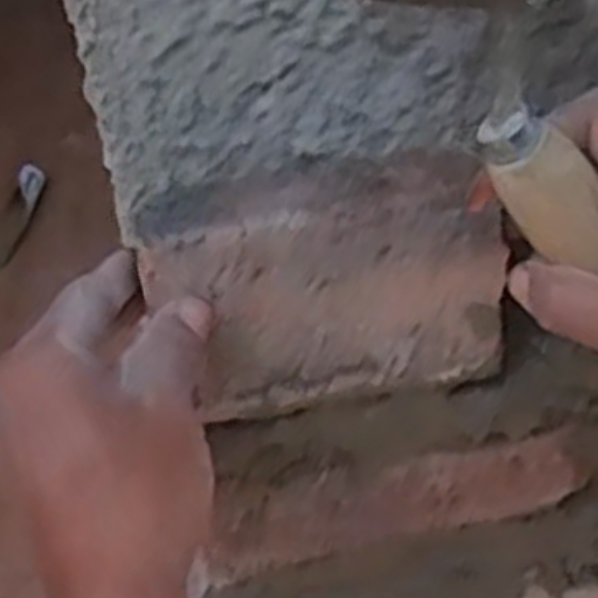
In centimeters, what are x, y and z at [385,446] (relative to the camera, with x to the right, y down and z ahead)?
(3.8, 6.4, 48.7)

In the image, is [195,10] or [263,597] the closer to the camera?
[195,10]

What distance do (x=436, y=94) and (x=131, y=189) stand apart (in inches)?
4.94

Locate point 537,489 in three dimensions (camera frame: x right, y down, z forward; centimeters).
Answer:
(11.3, 9.0, 52.7)

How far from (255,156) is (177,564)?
0.175 meters

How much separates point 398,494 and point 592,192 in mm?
198

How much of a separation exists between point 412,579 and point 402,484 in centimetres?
7.6

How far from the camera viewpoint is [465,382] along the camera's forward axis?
0.470 m

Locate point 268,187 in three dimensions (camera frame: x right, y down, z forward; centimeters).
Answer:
(-1.1, -4.2, 43.1)

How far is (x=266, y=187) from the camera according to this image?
0.432 m

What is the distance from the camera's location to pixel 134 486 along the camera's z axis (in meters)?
0.346

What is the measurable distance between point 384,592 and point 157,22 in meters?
0.303

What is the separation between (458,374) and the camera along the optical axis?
18.41 inches

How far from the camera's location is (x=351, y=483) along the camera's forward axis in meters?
0.502

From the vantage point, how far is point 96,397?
1.183 ft

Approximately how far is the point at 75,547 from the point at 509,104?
19.3 cm

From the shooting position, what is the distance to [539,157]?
36.1cm

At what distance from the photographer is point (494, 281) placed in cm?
44.6

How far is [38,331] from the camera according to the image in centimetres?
37.6
